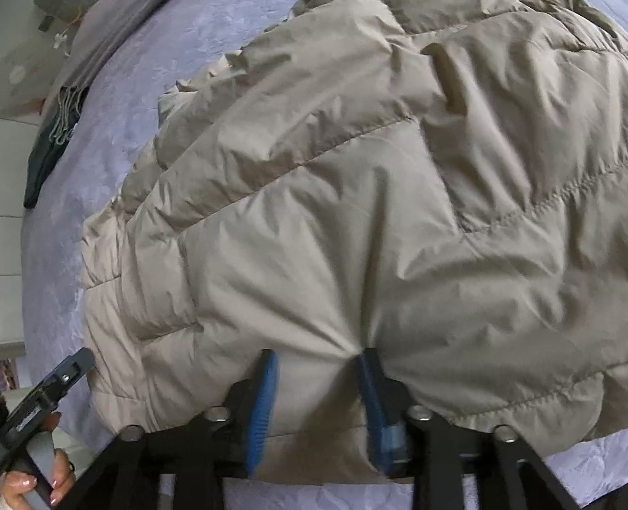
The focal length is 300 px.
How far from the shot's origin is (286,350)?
0.439 feet

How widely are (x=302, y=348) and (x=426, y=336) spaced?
0.185 ft

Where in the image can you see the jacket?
(396,187)

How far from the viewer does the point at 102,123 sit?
43.0 centimetres

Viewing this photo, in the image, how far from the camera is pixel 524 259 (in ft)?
0.30

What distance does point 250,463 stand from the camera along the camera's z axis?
0.06m

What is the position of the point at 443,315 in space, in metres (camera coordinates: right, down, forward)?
(0.050, 0.023, 0.105)

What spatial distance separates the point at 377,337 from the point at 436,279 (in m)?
0.04

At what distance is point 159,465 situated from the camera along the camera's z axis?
5.6cm

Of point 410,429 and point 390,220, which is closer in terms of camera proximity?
point 410,429

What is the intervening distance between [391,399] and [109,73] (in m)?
0.81

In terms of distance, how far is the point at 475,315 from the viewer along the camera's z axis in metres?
0.10

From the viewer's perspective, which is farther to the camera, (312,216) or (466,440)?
(312,216)

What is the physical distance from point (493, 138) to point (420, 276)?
6.7 cm

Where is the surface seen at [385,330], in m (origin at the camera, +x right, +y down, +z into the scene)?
(0.030, 0.032, 0.118)

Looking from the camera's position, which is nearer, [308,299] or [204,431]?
[204,431]

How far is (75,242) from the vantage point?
17.31 inches

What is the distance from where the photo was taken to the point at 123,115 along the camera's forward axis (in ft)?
1.29
